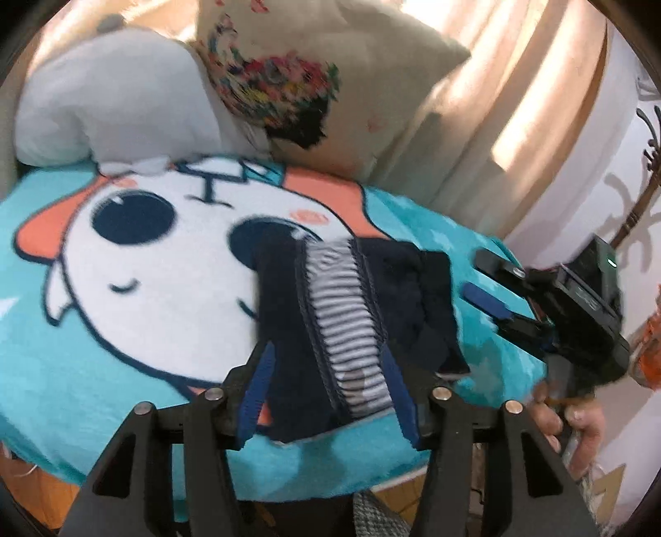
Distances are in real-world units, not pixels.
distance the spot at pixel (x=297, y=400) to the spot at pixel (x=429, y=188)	50.4 centimetres
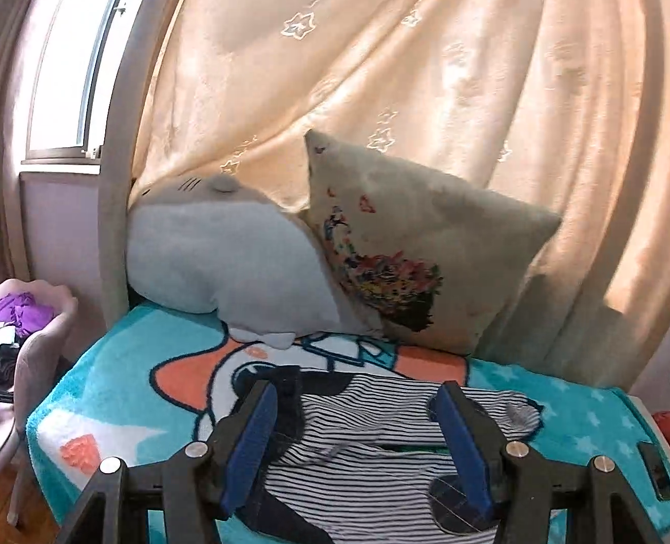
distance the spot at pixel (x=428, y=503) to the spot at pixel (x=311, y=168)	44.5 centimetres
